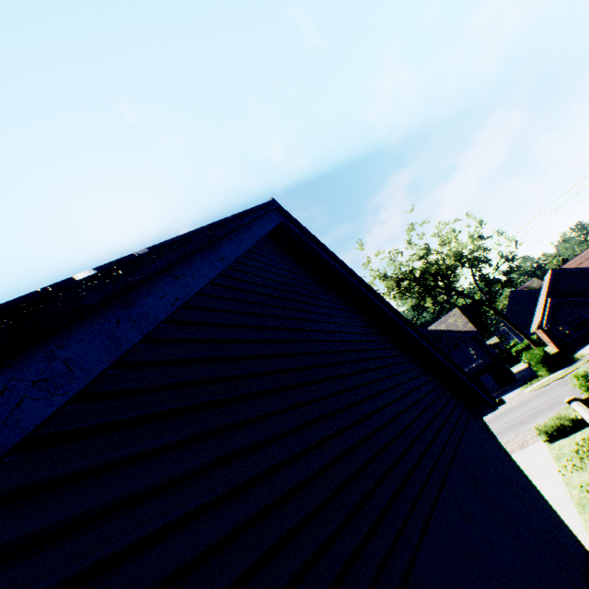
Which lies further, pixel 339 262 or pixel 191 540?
pixel 339 262

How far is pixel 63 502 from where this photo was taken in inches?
41.8

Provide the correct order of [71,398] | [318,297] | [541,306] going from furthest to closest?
1. [541,306]
2. [318,297]
3. [71,398]

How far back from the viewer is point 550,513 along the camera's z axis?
18.2ft

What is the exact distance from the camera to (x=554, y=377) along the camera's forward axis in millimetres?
23609

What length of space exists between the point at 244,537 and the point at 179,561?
34cm

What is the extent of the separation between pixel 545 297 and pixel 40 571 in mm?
44286

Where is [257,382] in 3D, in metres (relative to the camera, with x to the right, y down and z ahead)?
(-0.28, 0.67, 2.24)

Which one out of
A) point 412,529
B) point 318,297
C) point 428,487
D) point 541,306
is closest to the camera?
point 412,529

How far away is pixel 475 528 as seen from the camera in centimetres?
308

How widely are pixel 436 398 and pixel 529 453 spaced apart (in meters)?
12.2

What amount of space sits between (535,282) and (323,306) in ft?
251

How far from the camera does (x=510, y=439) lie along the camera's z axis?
53.6 feet

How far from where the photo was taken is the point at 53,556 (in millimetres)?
963

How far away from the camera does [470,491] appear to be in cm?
363

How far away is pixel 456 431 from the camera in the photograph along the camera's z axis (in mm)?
4906

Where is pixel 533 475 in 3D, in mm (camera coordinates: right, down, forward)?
(8977, 6798, 11070)

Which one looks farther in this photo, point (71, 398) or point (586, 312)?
point (586, 312)

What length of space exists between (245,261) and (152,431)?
2.37 meters

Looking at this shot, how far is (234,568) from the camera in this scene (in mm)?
1300

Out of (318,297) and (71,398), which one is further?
(318,297)

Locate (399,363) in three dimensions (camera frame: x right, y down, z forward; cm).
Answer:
(188, 122, 526)

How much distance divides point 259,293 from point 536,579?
14.5 feet
